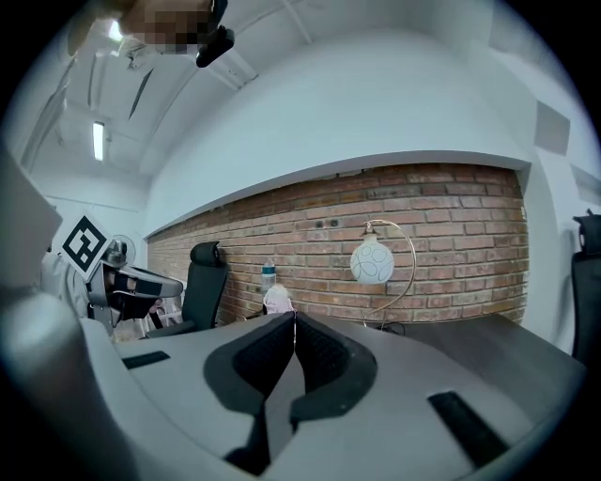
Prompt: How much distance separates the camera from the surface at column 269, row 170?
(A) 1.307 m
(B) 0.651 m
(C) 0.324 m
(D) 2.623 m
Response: B

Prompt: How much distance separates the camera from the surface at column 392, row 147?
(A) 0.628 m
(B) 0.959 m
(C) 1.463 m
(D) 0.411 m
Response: D

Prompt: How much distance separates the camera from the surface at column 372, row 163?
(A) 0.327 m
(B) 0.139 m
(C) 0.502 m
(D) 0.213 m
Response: C

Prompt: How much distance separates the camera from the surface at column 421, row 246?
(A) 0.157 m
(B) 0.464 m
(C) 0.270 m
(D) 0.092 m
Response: B

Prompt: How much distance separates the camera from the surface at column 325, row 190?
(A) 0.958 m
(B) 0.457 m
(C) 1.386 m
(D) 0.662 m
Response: D

